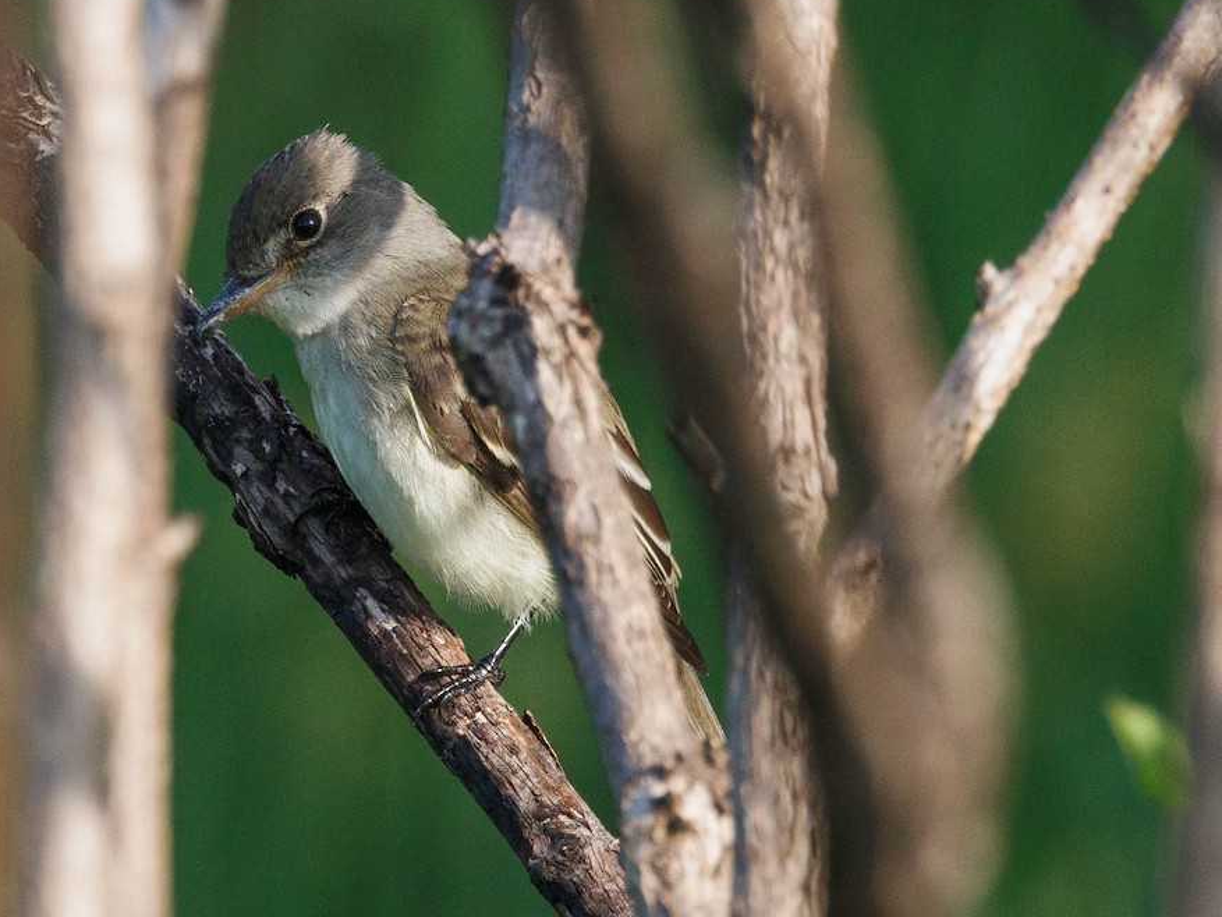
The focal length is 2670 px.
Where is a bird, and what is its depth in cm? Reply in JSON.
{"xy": [411, 389], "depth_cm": 41.7}
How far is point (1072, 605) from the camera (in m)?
0.52
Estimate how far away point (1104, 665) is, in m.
0.51
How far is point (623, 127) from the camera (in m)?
0.20
